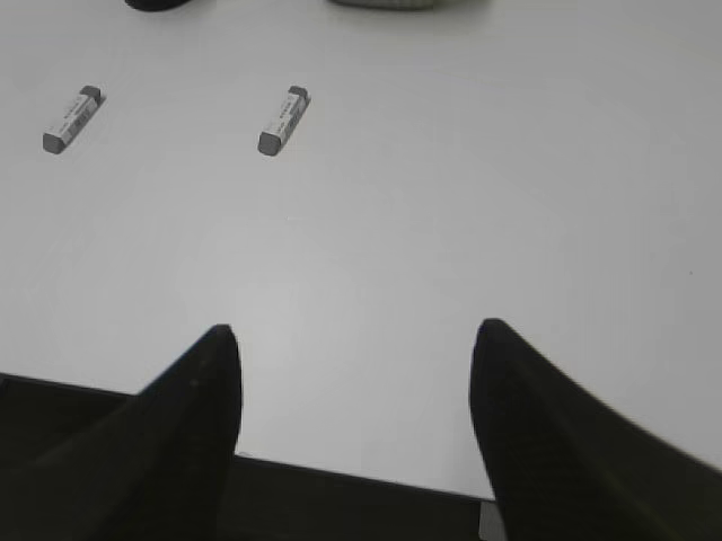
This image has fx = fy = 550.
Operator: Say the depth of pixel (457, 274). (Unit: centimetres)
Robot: about 36.7 centimetres
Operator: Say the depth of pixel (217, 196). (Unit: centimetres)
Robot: about 40.8 centimetres
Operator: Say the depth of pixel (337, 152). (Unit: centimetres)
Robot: about 42.2 centimetres
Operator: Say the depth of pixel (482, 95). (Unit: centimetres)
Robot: about 44.3 centimetres
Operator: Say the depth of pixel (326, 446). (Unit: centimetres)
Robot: about 31.8 centimetres
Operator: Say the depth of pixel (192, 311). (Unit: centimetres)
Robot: about 36.3 centimetres
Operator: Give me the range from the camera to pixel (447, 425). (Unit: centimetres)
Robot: about 32.0 centimetres
